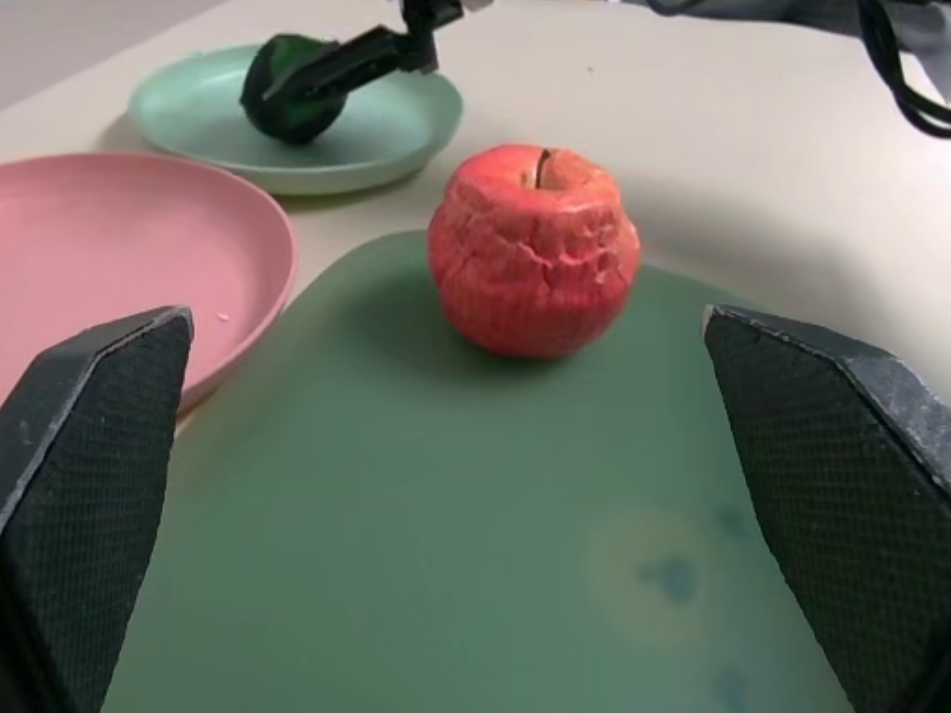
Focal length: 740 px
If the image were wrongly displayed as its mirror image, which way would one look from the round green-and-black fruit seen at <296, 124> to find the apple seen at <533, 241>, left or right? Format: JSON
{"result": "left"}
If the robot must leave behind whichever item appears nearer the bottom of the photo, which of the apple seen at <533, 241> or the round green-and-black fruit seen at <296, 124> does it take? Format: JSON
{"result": "the round green-and-black fruit"}
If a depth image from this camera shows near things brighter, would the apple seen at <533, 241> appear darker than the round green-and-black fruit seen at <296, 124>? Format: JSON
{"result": "no"}
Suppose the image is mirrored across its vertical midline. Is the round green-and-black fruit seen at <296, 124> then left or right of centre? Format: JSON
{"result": "right"}
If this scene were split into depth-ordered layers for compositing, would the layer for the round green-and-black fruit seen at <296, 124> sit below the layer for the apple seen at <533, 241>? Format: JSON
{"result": "yes"}
